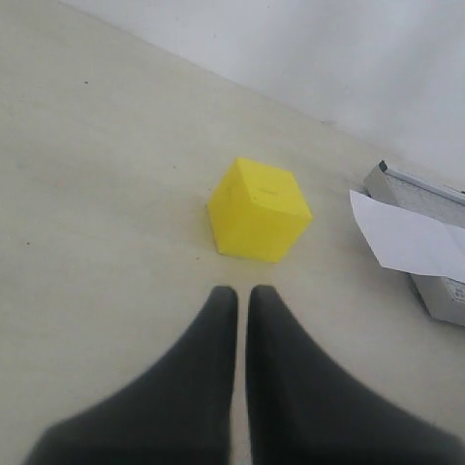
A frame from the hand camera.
Input: how wide the yellow cube is? (Unit: millimetres)
Output: 90
Input: Give me the depth of the yellow cube. (Unit: millimetres)
Output: 365
